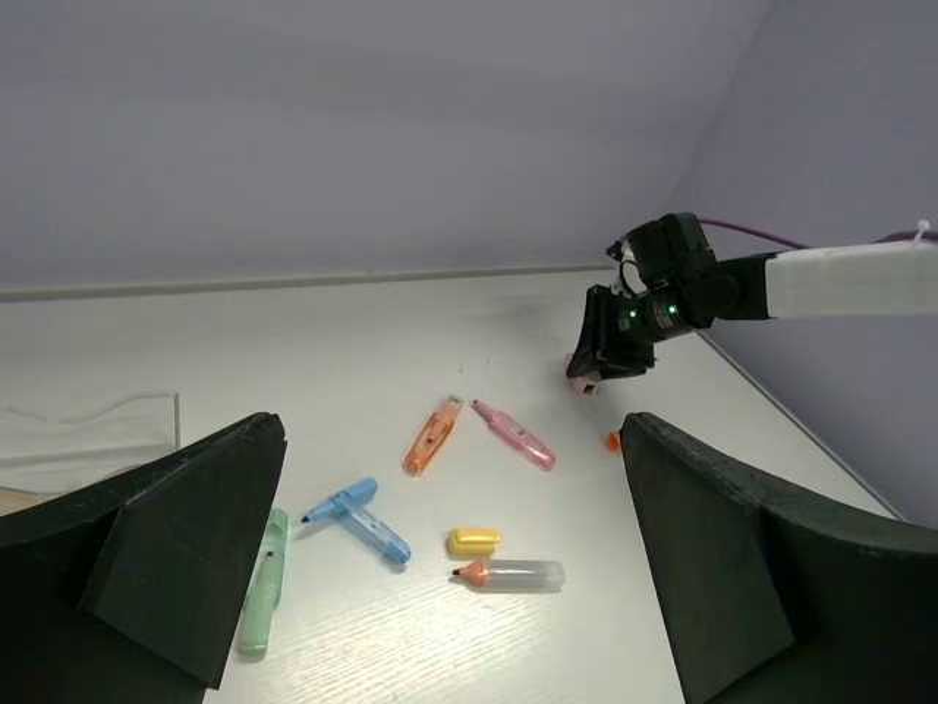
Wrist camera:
- Which way, left or right, should the yellow cap @ [466, 541] be dragged across the image to reach the green highlighter @ [261, 600]?
[a] right
[b] left
- [b] left
- From the gripper's fingertips, is the blue highlighter @ [343, 506] at most 70 cm away in a straight line?
[a] No
[b] Yes
- [b] Yes
